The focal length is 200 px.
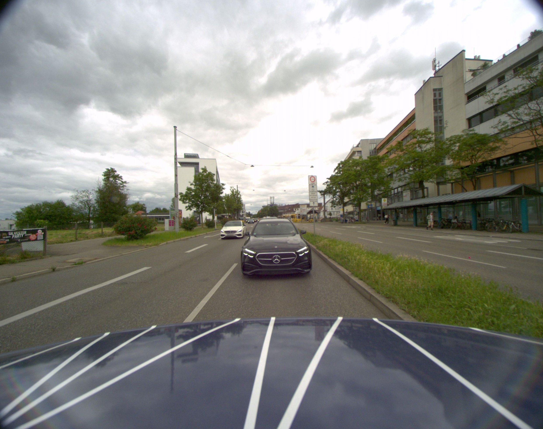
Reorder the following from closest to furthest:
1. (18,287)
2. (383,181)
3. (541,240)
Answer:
(18,287)
(541,240)
(383,181)

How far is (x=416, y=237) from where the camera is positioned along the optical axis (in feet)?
50.5

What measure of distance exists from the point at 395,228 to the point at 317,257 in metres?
21.4

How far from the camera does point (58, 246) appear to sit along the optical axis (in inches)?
518

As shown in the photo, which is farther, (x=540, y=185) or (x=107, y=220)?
(x=107, y=220)

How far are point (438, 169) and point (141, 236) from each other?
2843 centimetres

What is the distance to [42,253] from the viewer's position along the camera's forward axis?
8.62 m

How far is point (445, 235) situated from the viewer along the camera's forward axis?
16.3 meters

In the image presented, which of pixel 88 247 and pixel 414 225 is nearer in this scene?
pixel 88 247

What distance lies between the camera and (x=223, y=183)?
2855 centimetres

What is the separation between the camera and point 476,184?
21.6 metres

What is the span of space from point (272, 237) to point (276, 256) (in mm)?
2471

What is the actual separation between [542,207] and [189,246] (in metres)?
34.3

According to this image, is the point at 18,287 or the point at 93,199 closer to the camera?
the point at 18,287

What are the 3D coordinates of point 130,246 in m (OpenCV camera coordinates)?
(-8.78, 2.00, 12.52)

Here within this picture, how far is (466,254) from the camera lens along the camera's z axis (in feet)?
28.2

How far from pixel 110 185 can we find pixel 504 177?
223 feet

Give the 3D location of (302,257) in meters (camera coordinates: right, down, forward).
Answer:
(0.83, 1.13, 5.16)

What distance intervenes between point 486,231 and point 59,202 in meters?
62.4

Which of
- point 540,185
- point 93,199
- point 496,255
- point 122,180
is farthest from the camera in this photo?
point 122,180

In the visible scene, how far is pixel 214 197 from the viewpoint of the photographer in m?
27.0

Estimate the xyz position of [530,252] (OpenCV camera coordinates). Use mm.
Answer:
(12236, 1782, 9154)

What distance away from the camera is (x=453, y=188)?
95.2 ft
